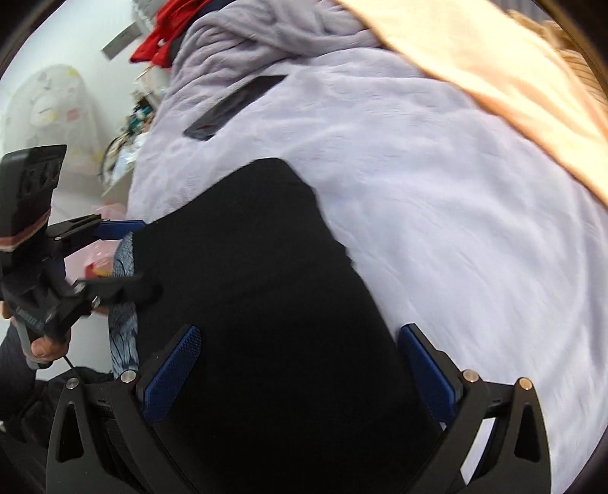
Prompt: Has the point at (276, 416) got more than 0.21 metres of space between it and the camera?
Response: No.

